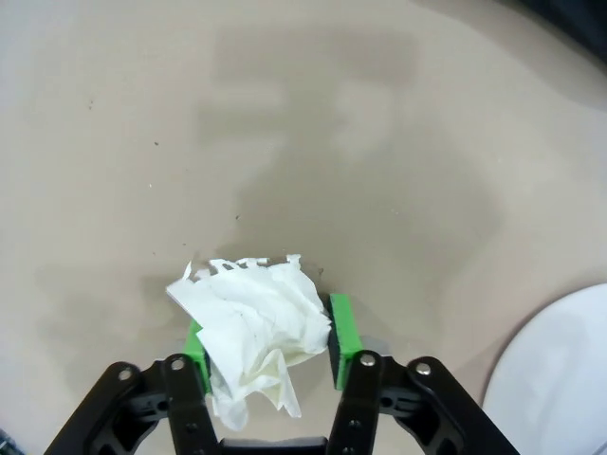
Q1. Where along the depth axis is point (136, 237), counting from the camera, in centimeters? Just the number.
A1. 14.2

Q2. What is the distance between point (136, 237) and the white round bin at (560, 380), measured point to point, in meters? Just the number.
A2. 0.212

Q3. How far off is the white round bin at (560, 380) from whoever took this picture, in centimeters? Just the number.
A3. 12.4

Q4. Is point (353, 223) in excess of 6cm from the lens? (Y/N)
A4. Y

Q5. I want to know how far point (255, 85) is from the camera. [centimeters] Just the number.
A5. 12.1

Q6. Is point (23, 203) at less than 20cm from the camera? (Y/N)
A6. Y

